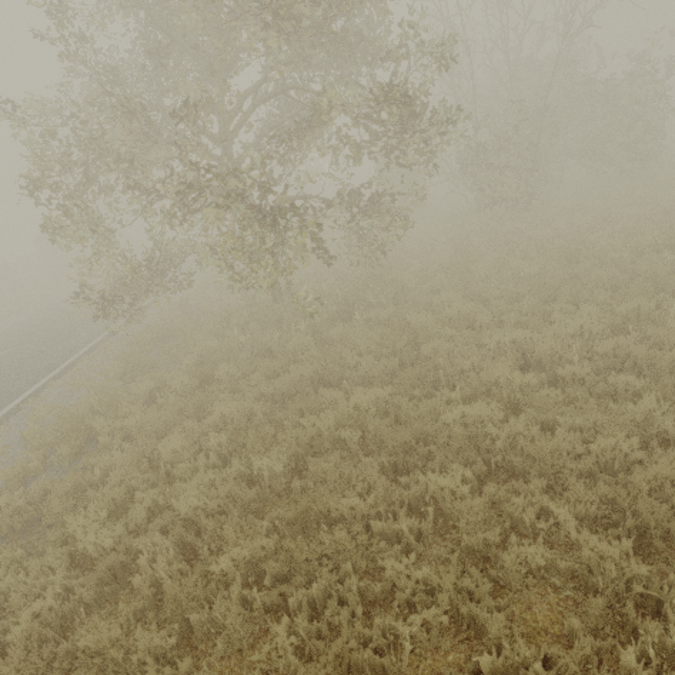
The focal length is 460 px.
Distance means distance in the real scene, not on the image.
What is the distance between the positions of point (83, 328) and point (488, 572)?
16314mm

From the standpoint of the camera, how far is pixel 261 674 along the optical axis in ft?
13.1

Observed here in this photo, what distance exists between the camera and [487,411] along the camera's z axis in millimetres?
6396

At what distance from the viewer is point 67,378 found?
40.3 ft

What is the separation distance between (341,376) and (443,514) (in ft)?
13.0

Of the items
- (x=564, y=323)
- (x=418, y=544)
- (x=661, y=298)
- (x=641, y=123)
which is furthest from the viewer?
(x=641, y=123)

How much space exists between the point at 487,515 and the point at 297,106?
12900 millimetres

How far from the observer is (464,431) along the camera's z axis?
19.1 feet

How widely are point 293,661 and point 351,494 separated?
2007 mm

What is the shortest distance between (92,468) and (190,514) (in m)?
3.00

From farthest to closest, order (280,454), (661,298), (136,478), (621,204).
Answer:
(621,204) → (661,298) → (136,478) → (280,454)

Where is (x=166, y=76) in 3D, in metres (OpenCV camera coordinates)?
(-4.62, -6.93, 12.71)

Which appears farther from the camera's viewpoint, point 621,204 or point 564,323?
point 621,204

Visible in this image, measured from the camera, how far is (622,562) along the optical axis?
383 cm

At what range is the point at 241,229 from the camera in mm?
9444

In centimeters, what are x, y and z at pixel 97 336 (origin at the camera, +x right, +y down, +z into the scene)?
(-817, 1, 1524)

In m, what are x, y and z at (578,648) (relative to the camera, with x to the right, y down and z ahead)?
(1.94, 2.52, 3.56)

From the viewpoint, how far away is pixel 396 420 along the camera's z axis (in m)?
7.55

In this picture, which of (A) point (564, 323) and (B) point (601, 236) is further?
(B) point (601, 236)

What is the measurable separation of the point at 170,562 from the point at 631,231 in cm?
1426

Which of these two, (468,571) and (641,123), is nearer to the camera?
(468,571)

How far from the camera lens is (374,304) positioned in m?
12.1

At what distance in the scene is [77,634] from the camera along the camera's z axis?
176 inches
